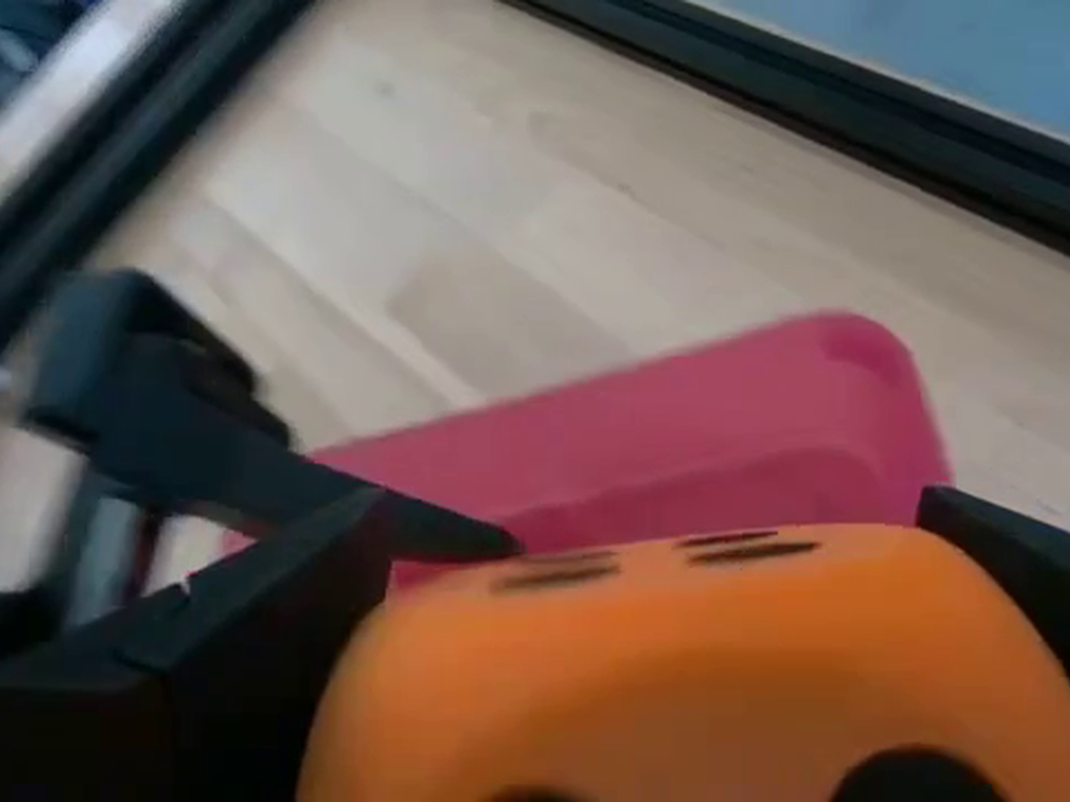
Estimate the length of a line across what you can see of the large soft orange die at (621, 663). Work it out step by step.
Real span ≈ 6.9 cm
Edges: (339, 663), (1057, 663)
Span in pixels = 1057 - 339 = 718 px
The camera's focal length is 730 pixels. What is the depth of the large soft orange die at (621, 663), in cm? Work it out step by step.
Depth = focal length × real span / span in pixels = 730 × 6.9 / 718 = 7.0 cm
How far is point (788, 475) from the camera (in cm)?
21.4
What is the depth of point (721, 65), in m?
0.28
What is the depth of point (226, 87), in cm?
39.5
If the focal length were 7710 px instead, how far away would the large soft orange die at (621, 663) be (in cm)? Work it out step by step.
Depth = focal length × real span / span in pixels = 7710 × 6.9 / 718 = 74.1 cm
